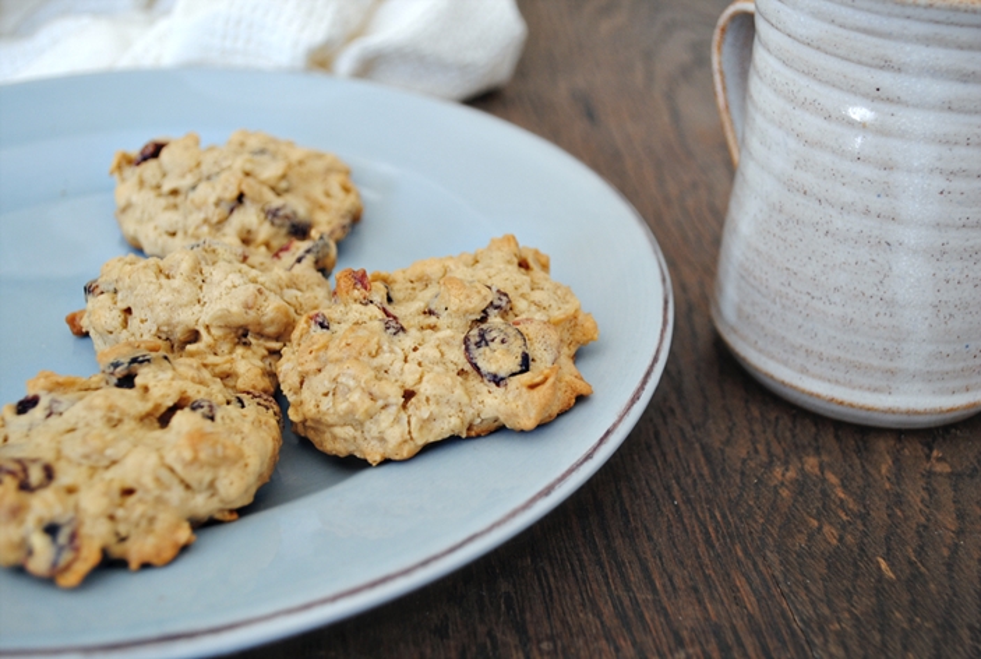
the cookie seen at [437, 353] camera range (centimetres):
28.5
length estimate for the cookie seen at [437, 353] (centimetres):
6.7
